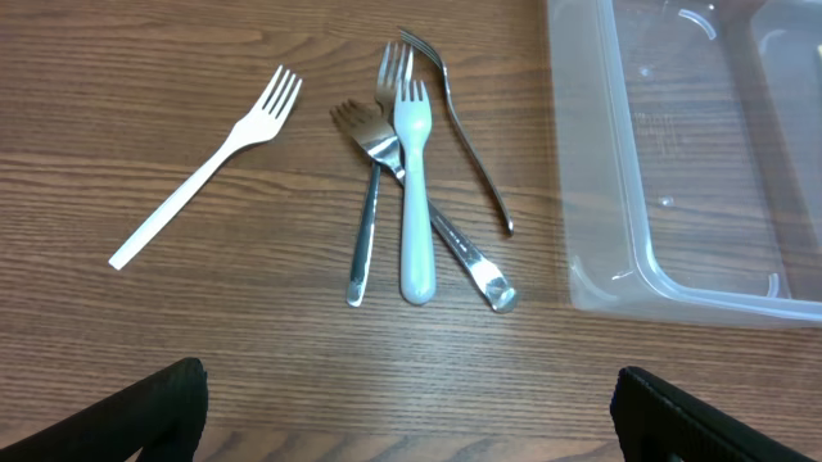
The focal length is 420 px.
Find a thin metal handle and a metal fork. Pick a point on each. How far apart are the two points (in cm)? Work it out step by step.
Thin metal handle: at (361, 262), depth ~ 26.8 cm
Metal fork: at (409, 37), depth ~ 33.3 cm
Gap in the image plane ~ 17.8 cm
Depth gap = 33.3 - 26.8 = 6.5 cm
Distance = sqrt(gap in the image plane**2 + depth gap**2) = sqrt(17.8**2 + 6.5**2) = 18.9 cm
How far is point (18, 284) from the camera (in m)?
0.24
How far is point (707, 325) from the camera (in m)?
0.28
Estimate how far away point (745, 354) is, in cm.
27.2
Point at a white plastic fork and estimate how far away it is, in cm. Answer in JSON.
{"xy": [412, 107], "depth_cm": 28.6}
